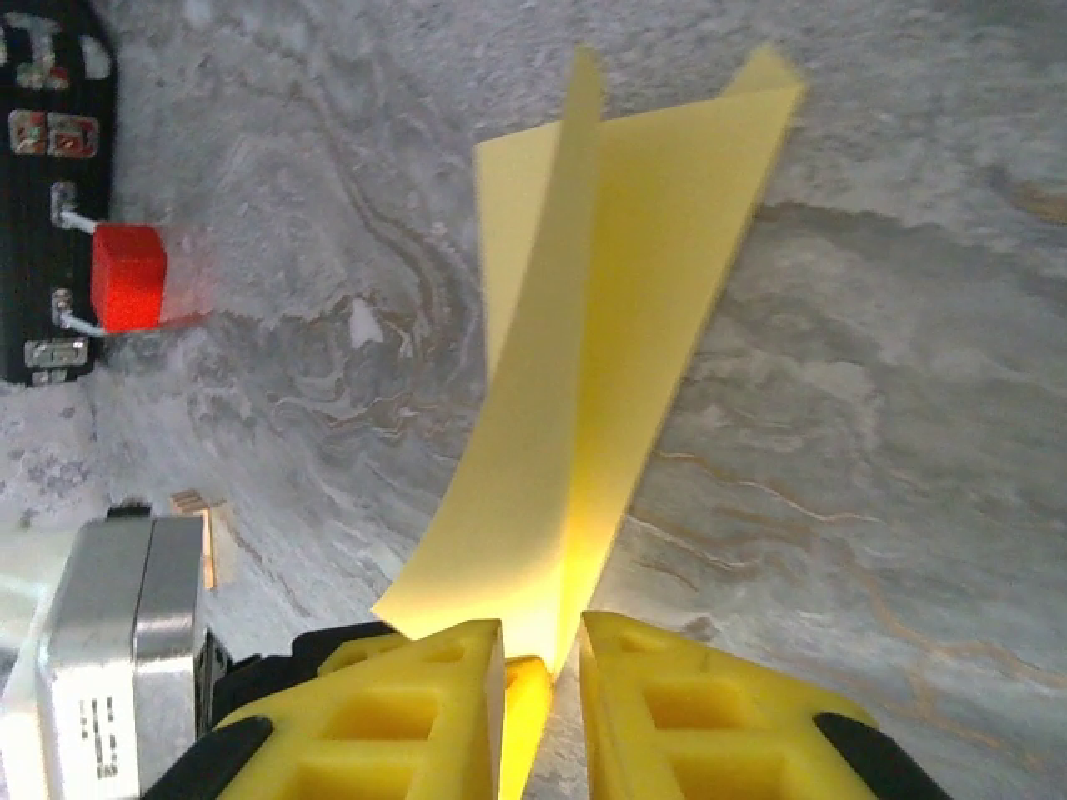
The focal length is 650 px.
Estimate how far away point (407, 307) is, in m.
0.212
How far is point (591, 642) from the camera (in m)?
0.081
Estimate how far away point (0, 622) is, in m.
0.113
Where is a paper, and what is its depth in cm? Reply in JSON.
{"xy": [617, 220], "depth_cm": 14.6}
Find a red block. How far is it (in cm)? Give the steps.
Pixel: (127, 250)
Endpoints: (125, 330), (131, 225)
Size in pixels = sqrt((131 - 125)^2 + (330 - 225)^2) = 105 px
True size ≈ 6.4 cm
Distance from the camera = focal length * true size / size in pixels = 650 * 6.4 / 105 = 39.6 cm
